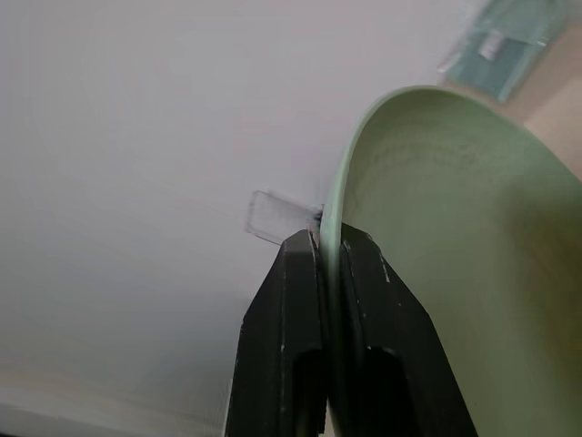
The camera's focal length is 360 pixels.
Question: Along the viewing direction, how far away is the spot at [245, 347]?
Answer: ~6.0 cm

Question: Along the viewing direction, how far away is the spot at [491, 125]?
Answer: ~16.4 cm

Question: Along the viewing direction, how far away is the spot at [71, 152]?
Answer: ~75.1 cm

